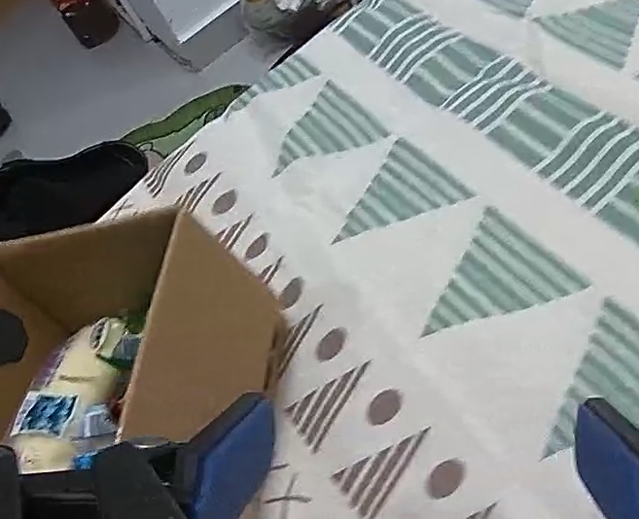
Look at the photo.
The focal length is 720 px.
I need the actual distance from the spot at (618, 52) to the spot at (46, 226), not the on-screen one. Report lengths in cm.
86 cm
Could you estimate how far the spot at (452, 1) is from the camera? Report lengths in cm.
47 cm
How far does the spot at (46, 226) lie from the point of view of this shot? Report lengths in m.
1.02 m
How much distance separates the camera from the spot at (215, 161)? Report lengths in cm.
47 cm
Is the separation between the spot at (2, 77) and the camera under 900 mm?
No
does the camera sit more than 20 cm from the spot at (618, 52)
Yes
